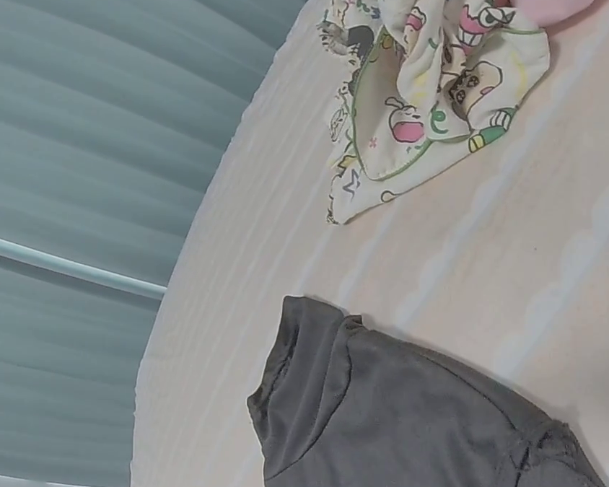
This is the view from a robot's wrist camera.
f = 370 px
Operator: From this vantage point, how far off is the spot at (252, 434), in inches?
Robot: 14.6 in
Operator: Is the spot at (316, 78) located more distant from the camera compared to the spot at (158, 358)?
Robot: no
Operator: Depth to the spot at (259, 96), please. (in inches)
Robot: 40.5 in
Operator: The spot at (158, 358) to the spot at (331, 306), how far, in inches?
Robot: 37.2 in
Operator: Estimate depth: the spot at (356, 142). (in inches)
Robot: 10.9 in
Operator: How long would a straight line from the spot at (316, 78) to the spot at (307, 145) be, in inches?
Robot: 7.0 in
